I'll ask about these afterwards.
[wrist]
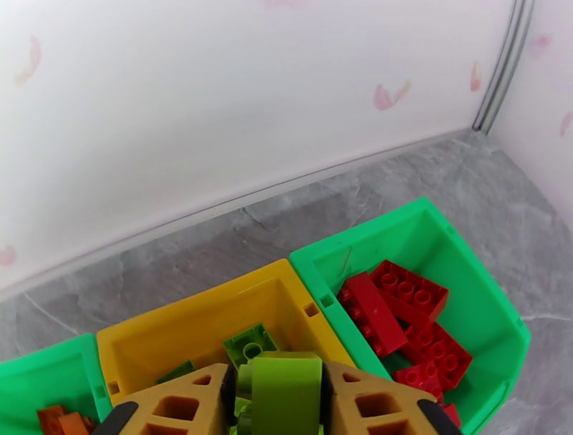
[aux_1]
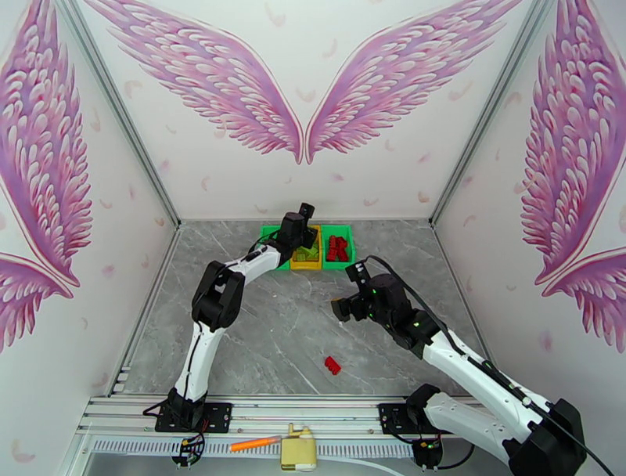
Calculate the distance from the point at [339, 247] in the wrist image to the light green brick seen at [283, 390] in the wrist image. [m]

about 0.111 m

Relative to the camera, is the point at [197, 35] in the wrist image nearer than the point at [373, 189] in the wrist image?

yes

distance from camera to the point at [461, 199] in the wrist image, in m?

about 0.321 m

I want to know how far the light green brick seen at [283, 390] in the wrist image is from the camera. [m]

about 0.074 m

